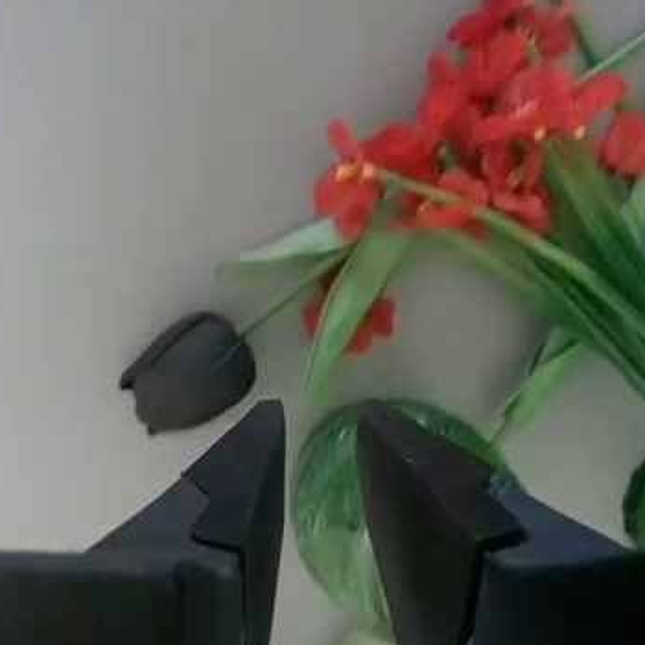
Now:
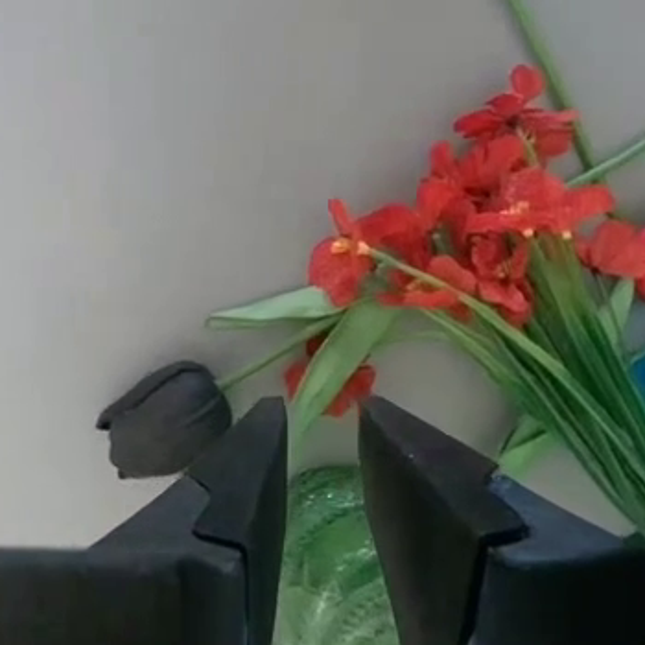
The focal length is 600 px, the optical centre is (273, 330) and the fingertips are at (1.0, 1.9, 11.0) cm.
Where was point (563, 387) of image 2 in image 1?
[591, 291]
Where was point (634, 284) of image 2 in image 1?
out of view
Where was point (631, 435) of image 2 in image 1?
out of view
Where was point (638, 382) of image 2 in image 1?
out of view
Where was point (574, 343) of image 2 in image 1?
[597, 246]
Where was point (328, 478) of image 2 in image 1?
[355, 415]
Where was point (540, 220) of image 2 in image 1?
[550, 120]
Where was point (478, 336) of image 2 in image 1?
[496, 250]
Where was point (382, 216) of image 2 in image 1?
[384, 138]
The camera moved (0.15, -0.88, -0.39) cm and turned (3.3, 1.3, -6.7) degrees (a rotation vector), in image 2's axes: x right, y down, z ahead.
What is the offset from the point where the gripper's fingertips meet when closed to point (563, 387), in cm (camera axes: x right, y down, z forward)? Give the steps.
Match in image 1: (591, 291)
Lens distortion: small
Corrected for the turn = (591, 291) rotated by (-3.3, -1.3, 6.7) degrees = (574, 362)
Disparity in y = 362 - 387 = -25 px
Pixels from centre = 362 - 330 = 32 px
Depth = (focal length · move down - pixels from centre · move ahead) / disparity = (600 · (-0.88) - 32 · (-0.39)) / (-25) = (-528 - (-12.48)) / (-25) = -515.52 / (-25) = 20.6 cm
Right of the camera = (x - centre x) · depth / focal length = (563 - 273) · 20.6 / 600 = 10.0 cm
Down from the camera = (y - centre y) · depth / focal length = (387 - 330) · 20.6 / 600 = 2.0 cm
Offset = (right, down, depth) - fingertips = (10.0, 2.0, 20.6) - (1.0, 1.9, 11.0) = (9.0, 0.1, 9.6) cm
Would closing now pinch that exact spot? no
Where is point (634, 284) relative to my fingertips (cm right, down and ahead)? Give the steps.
Match in image 1: out of view, so can't triangulate
Depth ≈ 22.8 cm
Right of the camera ≈ 13.9 cm
Down from the camera ≈ -1.8 cm
Offset = (right, down, depth) - fingertips = (13.9, -1.8, 22.8) - (1.0, 1.9, 11.0) = (12.9, -3.7, 11.8) cm
Would closing now pinch that exact spot? no
